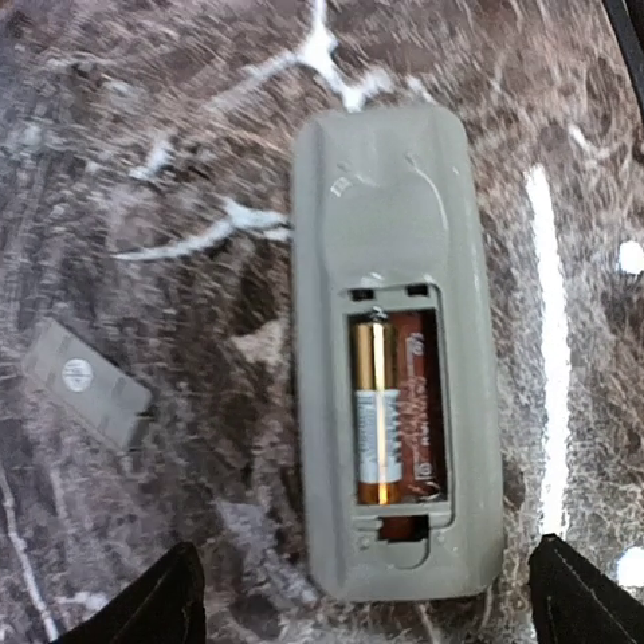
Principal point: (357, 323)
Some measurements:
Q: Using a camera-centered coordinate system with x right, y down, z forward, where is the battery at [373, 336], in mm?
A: (4, 3, 106)
